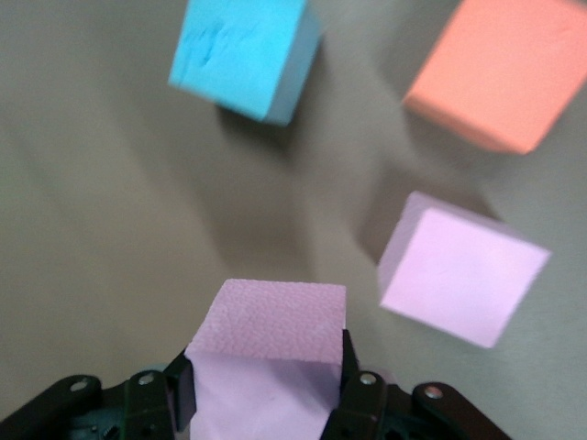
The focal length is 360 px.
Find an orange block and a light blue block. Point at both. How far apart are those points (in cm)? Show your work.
Orange block: at (504, 68), depth ~ 15.8 cm
Light blue block: at (243, 55), depth ~ 18.2 cm
Gap in the image plane ~ 12.2 cm
Depth gap = 18.2 - 15.8 = 2.4 cm
Straight-line distance = sqrt(gap in the image plane**2 + depth gap**2) = sqrt(12.2**2 + 2.4**2) = 12.4 cm
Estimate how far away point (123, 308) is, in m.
0.306
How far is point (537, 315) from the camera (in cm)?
23.4
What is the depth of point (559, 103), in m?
0.156
